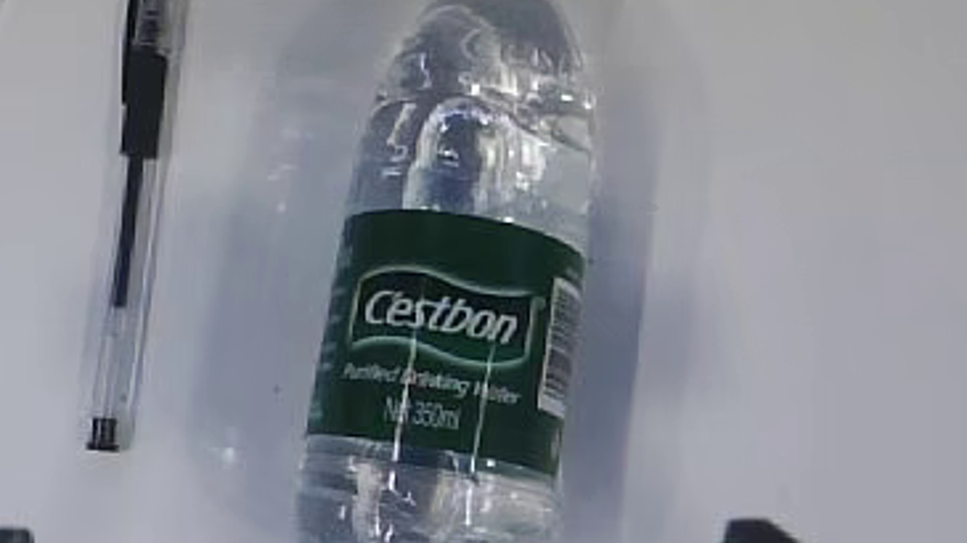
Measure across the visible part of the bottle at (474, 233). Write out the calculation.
Physical span ≈ 5.6 cm
Edges: (348, 221), (585, 245)
Span in pixels = √((585 - 348)² + (245 - 221)²) = 238 px
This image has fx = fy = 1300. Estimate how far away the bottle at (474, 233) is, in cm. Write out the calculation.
Depth = focal length × physical span / span in pixels = 1300 × 5.6 / 238 = 30.6 cm
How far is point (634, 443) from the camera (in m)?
0.332
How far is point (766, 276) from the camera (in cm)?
33.7
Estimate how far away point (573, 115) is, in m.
0.310
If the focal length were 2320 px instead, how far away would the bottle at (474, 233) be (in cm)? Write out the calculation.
Depth = focal length × physical span / span in pixels = 2320 × 5.6 / 238 = 54.6 cm
